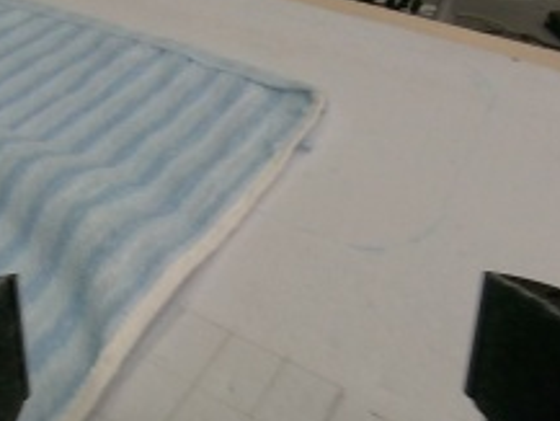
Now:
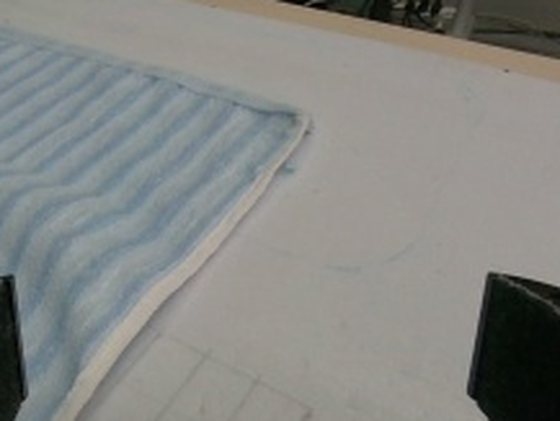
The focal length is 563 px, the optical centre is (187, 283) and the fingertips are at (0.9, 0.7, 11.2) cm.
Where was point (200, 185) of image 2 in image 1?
[217, 160]
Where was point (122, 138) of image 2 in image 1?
[132, 109]
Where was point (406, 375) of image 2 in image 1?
[436, 356]
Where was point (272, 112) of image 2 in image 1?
[286, 89]
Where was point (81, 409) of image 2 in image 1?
[106, 385]
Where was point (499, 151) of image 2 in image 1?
[513, 137]
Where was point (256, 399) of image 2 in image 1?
[286, 377]
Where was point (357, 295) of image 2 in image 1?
[382, 275]
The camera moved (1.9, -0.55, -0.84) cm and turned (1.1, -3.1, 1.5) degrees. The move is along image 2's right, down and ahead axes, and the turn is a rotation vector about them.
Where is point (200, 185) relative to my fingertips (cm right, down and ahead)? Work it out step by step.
Match in image 1: (217, 160)
Lens distortion: small
Without the rotation = (217, 160) rotated by (-1.1, 3.1, -1.5) degrees = (244, 170)
Parallax in x = 244 - 200 = 44 px
Pixels from centre = 244 - 187 = 57 px
Depth = (focal length * move right - pixels from centre * move ahead) / parallax = (563 * 1.9 - 57 * (-0.84)) / 44 = (1069.7 - (-47.88)) / 44 = 1117.58 / 44 = 25.4 cm
Right of the camera = (x - centre x) * depth / focal length = (200 - 187) * 25.4 / 563 = 0.6 cm
Down from the camera = (y - centre y) * depth / focal length = (185 - 283) * 25.4 / 563 = -4.4 cm
Offset = (right, down, depth) - fingertips = (0.6, -4.4, 25.4) - (0.9, 0.7, 11.2) = (-0.3, -5.1, 14.2) cm
If I closed now, would that point be between the fingertips? no
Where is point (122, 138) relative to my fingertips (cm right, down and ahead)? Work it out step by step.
Match in image 1: (132, 109)
Lens distortion: small
Without the rotation = (132, 109) rotated by (-1.1, 3.1, -1.5) degrees = (158, 123)
Parallax in x = 158 - 122 = 36 px
Pixels from centre = 158 - 187 = -29 px
Depth = (focal length * move right - pixels from centre * move ahead) / parallax = (563 * 1.9 - (-29) * (-0.84)) / 36 = (1069.7 - 24.36) / 36 = 1045.34 / 36 = 29.0 cm
Right of the camera = (x - centre x) * depth / focal length = (122 - 187) * 29.0 / 563 = -3.3 cm
Down from the camera = (y - centre y) * depth / focal length = (138 - 283) * 29.0 / 563 = -7.5 cm
Offset = (right, down, depth) - fingertips = (-3.3, -7.5, 29.0) - (0.9, 0.7, 11.2) = (-4.2, -8.2, 17.8) cm
If I closed now, would that point be between the fingertips? no
